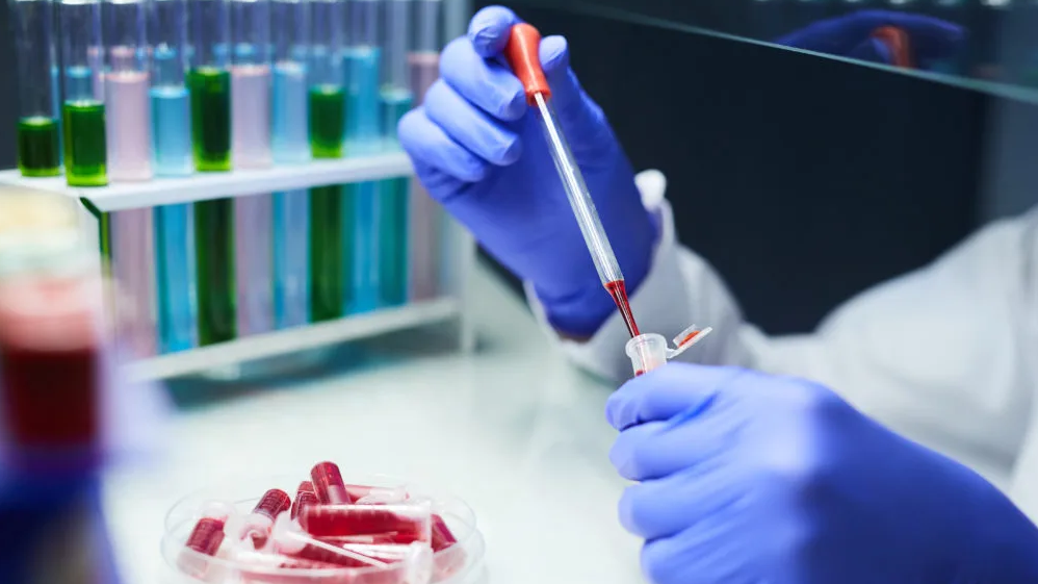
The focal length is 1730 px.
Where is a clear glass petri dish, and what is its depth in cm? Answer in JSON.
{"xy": [323, 582], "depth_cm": 55.0}
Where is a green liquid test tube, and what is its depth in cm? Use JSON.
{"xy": [327, 148], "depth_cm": 73.1}
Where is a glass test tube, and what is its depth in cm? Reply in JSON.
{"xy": [171, 162], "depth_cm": 68.6}
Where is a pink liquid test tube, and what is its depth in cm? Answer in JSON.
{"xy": [418, 195], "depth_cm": 76.6}
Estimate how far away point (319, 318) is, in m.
0.743
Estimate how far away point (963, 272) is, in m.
0.816
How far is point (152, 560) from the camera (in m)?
0.582
